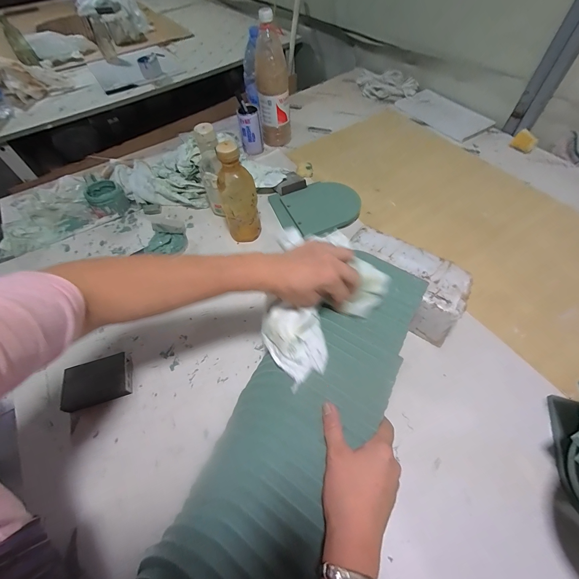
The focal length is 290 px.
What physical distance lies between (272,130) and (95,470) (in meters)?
0.899

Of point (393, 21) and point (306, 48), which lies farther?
point (306, 48)

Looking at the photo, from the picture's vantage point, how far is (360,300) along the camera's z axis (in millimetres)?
393

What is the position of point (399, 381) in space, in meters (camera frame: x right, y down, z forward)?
(0.184, 0.154, 0.476)

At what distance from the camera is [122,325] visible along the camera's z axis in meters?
0.556

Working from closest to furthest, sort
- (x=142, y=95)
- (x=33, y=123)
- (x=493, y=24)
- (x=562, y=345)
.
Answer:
(x=562, y=345)
(x=493, y=24)
(x=33, y=123)
(x=142, y=95)

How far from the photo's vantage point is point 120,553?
36.5 centimetres

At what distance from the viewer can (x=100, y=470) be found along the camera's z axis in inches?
16.53

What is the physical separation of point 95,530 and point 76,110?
1322 millimetres

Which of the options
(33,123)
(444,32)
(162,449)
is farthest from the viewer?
(33,123)

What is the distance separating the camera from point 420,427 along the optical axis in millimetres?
437

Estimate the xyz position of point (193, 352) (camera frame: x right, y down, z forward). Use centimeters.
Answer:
(-17.4, 11.4, 51.8)

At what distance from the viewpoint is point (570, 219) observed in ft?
2.204

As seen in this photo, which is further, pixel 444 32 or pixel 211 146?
pixel 444 32

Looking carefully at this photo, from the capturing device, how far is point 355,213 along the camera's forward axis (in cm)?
67.7

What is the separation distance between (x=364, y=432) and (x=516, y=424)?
28.6 cm

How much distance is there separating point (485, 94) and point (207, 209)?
96.6cm

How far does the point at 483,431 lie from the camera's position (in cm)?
42.9

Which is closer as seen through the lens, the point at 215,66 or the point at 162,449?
the point at 162,449

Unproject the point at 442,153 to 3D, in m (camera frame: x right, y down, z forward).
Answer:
(0.435, -0.388, 0.812)

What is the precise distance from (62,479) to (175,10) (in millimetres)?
2183

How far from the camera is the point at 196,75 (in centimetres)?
122.0

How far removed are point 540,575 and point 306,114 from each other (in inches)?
46.59
